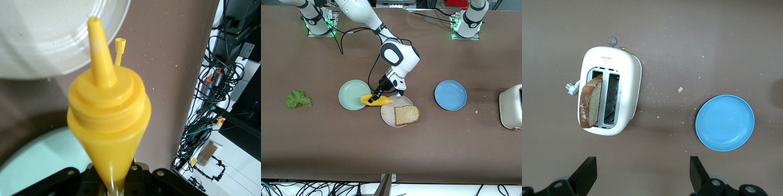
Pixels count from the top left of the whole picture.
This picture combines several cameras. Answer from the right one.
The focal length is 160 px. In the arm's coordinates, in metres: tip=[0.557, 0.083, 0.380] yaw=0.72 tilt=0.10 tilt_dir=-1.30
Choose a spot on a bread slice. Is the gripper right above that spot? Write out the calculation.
Bread slice: pixel (590, 102)
Going straight down, the gripper lands at: (655, 97)
Offset right in the picture ≈ -0.127 m
Offset up in the picture ≈ 0.029 m, ignoring height (the point only appears below the landing spot because of the viewpoint)
Picture right, in the arm's axes = (cos(yaw), sin(yaw)) = (cos(0.72), sin(0.72)) = (0.752, 0.659)
Picture up, in the arm's axes = (-sin(yaw), cos(yaw)) = (-0.659, 0.752)
Move = offset right × picture right + offset up × picture up = -0.127 × (0.752, 0.659) + 0.029 × (-0.659, 0.752) = (-0.115, -0.062) m
New position = tip + move = (0.557, 0.083) + (-0.115, -0.062) = (0.442, 0.021) m
Length of the move = √((-0.115)² + (-0.062)²) = 0.131 m
Lined up (within 0.02 m)? 0.131 ≥ 0.02, so no
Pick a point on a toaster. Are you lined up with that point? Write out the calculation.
Toaster: pixel (609, 96)
Going straight down, the gripper lands at: (655, 97)
Offset right in the picture ≈ -0.117 m
Offset up in the picture ≈ 0.027 m
Picture right, in the arm's axes = (cos(yaw), sin(yaw)) = (cos(0.72), sin(0.72)) = (0.752, 0.659)
Picture up, in the arm's axes = (-sin(yaw), cos(yaw)) = (-0.659, 0.752)
Move = offset right × picture right + offset up × picture up = -0.117 × (0.752, 0.659) + 0.027 × (-0.659, 0.752) = (-0.106, -0.057) m
New position = tip + move = (0.557, 0.083) + (-0.106, -0.057) = (0.451, 0.026) m
Length of the move = √((-0.106)² + (-0.057)²) = 0.120 m
Lined up (within 0.02 m)? 0.120 ≥ 0.02, so no
